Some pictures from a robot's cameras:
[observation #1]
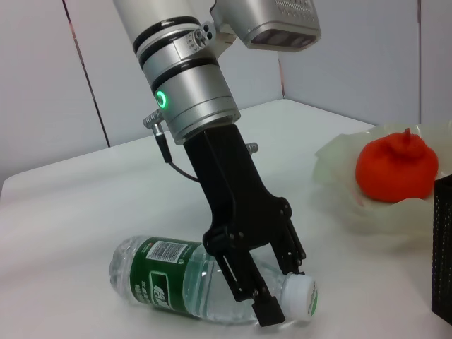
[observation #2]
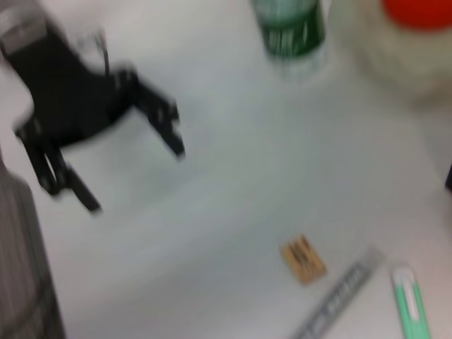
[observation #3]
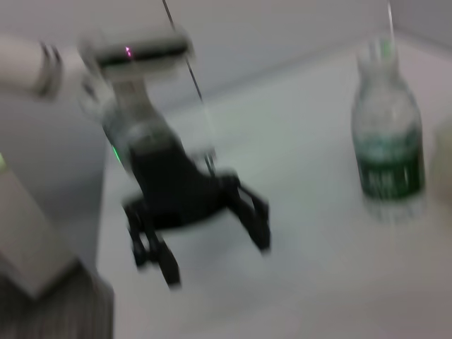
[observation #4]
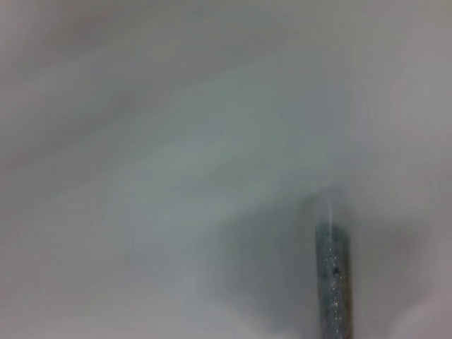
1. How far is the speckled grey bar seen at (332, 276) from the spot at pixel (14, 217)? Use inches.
Around 6.1 inches, point to point.
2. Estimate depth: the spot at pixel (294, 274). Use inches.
The depth is 7.7 inches.
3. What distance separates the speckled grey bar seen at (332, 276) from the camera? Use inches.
Approximately 7.6 inches.
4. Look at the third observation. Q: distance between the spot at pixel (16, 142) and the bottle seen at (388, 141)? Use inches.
The distance is about 28.4 inches.
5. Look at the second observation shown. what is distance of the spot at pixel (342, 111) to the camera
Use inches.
I'd estimate 15.5 inches.
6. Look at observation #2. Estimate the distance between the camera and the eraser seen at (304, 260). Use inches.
Roughly 12.8 inches from the viewpoint.
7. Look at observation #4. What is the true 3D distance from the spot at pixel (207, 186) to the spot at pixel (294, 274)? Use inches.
Estimated: 2.3 inches.
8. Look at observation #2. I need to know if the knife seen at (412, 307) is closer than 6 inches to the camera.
no
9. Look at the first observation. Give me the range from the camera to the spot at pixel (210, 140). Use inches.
Estimated at 11.9 inches.
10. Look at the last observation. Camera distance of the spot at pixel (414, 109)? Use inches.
About 7.9 inches from the camera.
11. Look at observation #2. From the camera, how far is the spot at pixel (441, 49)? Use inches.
I'd say 15.5 inches.
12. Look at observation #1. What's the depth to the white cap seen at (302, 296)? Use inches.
That's 12.4 inches.
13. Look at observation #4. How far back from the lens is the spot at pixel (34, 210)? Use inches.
8.3 inches.
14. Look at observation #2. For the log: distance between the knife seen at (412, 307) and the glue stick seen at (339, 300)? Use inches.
approx 1.9 inches
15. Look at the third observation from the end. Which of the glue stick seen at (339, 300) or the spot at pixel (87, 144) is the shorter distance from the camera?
The glue stick seen at (339, 300) is closer to the camera.
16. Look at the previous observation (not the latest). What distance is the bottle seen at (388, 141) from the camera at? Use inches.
The camera is 14.7 inches from the bottle seen at (388, 141).
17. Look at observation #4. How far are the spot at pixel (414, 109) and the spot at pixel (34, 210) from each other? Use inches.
Around 7.4 inches, point to point.
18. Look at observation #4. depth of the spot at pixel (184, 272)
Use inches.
7.9 inches from the camera.
